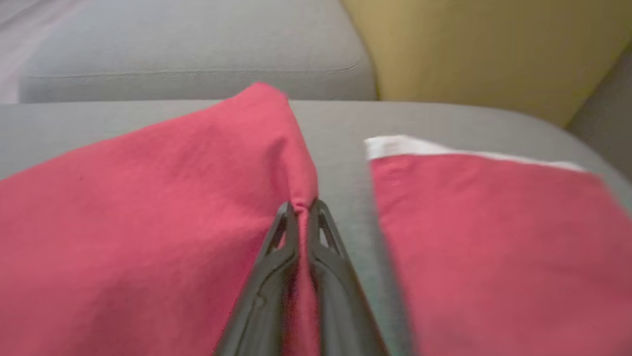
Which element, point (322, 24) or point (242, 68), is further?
point (322, 24)

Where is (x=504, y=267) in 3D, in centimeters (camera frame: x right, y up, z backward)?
(8.3, -4.0, -13.5)

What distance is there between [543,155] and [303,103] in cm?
23.4

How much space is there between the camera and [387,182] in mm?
168

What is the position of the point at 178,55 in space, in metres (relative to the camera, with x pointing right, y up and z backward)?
(-0.195, 0.174, -0.420)

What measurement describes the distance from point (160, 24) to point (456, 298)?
1.761ft

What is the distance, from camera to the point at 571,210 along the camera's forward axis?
16.8cm

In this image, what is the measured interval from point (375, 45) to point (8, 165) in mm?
497

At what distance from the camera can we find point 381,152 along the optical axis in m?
0.176

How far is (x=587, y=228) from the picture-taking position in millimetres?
162

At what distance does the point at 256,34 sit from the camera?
1.520ft

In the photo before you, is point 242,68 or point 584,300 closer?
point 584,300

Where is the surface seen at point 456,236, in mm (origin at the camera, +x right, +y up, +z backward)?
(66, -28, -145)

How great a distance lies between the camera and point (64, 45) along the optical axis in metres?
0.424

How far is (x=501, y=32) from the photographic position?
371 millimetres

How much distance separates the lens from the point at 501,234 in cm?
14.7

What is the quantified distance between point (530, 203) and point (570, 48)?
360 millimetres

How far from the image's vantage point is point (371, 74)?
19.53 inches

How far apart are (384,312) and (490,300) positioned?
4.9 centimetres

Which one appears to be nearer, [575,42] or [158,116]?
[158,116]

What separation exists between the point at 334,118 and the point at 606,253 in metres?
0.212

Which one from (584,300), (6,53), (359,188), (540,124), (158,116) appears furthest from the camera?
(6,53)

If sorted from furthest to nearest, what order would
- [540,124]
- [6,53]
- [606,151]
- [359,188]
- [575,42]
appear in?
[6,53] > [606,151] > [575,42] > [540,124] > [359,188]
